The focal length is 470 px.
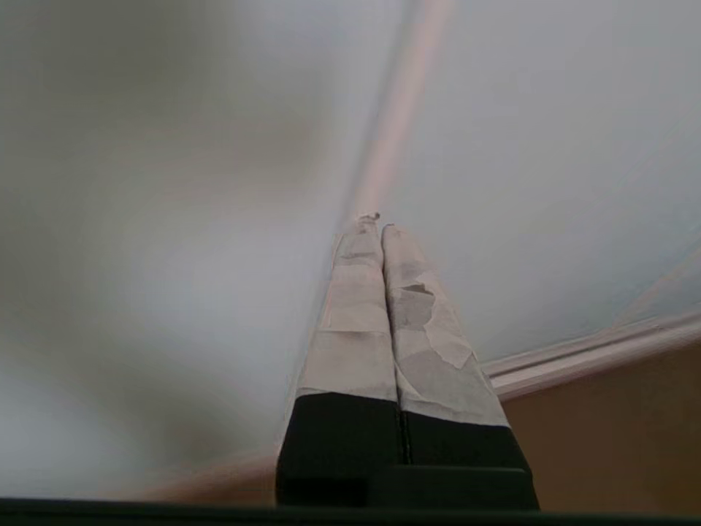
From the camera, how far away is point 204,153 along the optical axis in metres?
0.312

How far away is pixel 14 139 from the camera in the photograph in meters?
0.262

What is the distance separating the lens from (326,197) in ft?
1.250

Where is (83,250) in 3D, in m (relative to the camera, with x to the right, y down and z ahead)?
(-0.197, -0.009, 0.337)

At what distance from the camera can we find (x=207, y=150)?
310 millimetres

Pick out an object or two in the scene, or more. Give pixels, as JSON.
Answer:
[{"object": "vertical frame strip", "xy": [397, 109]}]

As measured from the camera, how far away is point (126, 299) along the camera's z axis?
1.281ft

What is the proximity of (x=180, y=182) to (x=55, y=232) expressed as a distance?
0.307ft

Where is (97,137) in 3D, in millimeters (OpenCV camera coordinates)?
(-153, -76, 277)

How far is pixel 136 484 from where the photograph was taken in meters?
0.687

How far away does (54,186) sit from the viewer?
28.7 cm

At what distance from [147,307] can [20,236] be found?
120mm

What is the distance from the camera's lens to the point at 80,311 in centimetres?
38.3
